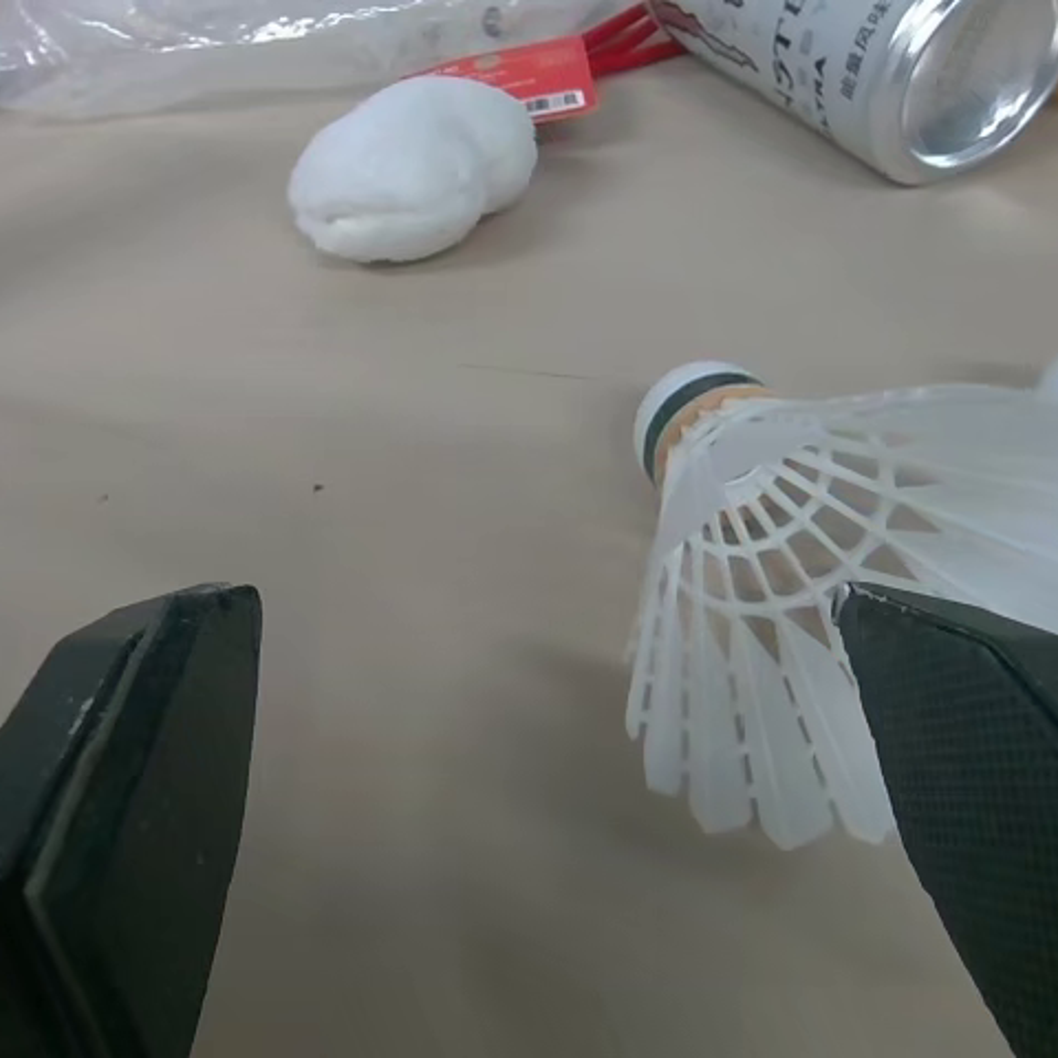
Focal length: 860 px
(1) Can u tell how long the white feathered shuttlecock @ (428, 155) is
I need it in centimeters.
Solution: ~6.8 cm
